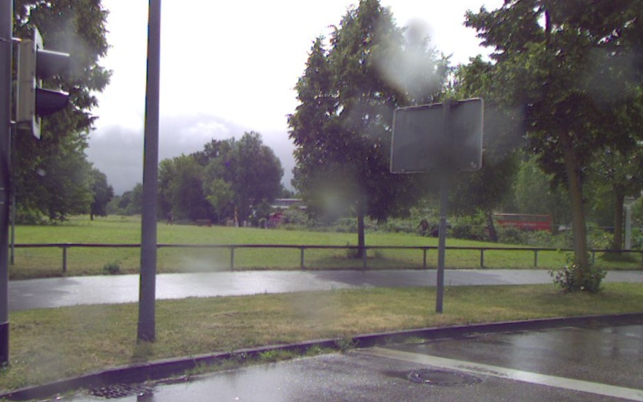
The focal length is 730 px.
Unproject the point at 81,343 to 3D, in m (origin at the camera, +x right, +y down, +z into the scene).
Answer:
(-2.67, 1.53, 7.77)

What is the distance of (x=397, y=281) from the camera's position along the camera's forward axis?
17675 mm

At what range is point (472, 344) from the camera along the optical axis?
31.2 feet

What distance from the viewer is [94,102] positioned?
19.1 m

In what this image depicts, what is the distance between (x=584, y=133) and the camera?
60.7 ft

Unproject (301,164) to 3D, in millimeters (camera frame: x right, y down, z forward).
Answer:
(-732, -1202, 24755)

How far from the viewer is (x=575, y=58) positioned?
15.3m

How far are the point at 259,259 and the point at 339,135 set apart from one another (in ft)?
14.1

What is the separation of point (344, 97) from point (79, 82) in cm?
789

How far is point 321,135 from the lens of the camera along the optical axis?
22500 millimetres

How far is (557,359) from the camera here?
853 centimetres

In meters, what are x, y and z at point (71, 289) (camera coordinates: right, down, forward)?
(-4.68, 1.59, 13.10)

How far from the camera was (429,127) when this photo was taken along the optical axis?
1276 centimetres

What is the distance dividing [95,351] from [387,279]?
11.4 m

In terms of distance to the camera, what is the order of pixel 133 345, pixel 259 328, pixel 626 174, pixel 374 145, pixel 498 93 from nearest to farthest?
pixel 133 345, pixel 259 328, pixel 498 93, pixel 374 145, pixel 626 174

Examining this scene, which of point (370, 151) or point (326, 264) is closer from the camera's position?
point (326, 264)

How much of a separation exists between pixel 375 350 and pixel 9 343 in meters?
4.28

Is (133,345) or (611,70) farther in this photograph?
(611,70)

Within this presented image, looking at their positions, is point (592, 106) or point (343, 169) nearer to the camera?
point (592, 106)

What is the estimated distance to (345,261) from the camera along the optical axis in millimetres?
22674

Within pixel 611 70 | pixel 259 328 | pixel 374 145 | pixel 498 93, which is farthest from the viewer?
pixel 374 145

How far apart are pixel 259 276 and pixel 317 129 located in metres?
6.64

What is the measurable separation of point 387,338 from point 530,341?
1857 millimetres
